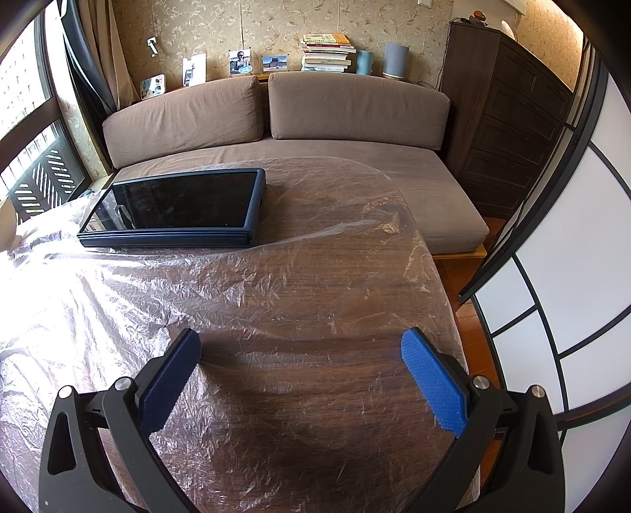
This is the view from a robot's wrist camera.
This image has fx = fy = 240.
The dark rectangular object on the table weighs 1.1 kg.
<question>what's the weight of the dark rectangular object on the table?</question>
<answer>It weighs 1.1 kg.</answer>
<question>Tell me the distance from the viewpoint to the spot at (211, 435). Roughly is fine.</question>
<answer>84 mm, roughly.</answer>
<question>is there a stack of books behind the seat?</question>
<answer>Yes, there's a stack of books on the ledge behind the backrest.</answer>
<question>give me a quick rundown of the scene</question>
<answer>A table covered in clear plastic film fills the foreground, with a shallow dark rectangular tray or screen-like object on it and two blue-padded gripper fingers reaching in. Behind it is a cushioned bench seat against a patterned wall, with books and small items along the ledge. There's a window on the left, and a dark chest of drawers and white panels on the right.</answer>
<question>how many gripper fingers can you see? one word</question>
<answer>Two</answer>
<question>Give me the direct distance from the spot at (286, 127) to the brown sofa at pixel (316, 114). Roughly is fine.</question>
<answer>Roughly 156 mm.</answer>
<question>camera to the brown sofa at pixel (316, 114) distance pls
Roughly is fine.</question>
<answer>Around 990 mm.</answer>
